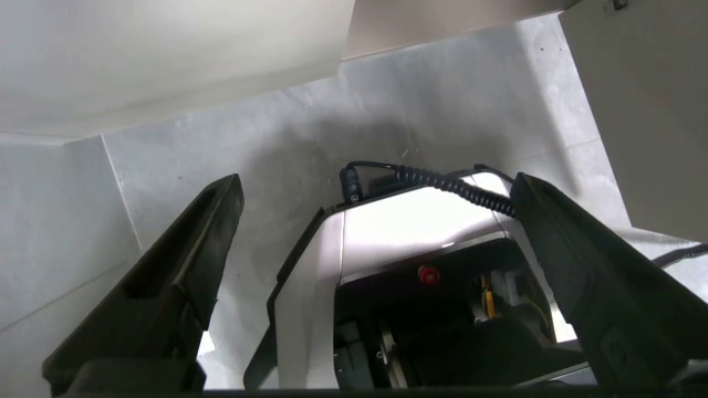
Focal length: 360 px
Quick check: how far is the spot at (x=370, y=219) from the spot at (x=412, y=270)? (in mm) Approximately 94 millimeters
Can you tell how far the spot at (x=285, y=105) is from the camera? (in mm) Approximately 675 millimeters
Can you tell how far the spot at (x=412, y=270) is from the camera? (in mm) Approximately 491 millimeters
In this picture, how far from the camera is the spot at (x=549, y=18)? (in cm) Approximately 69.1 centimeters
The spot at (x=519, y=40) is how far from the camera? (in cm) Approximately 69.2 centimeters
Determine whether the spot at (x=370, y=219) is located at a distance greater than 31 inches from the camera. No
